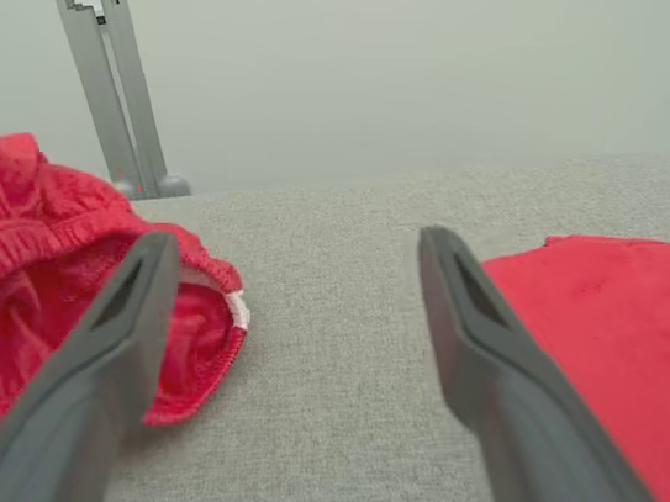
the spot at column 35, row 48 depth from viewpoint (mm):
682
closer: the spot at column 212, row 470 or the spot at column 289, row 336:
spot at column 212, row 470
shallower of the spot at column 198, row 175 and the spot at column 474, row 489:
spot at column 474, row 489
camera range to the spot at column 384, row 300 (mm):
343
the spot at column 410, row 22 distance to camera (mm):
710
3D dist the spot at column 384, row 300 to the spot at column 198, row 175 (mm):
520
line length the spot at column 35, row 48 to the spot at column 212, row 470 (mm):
622
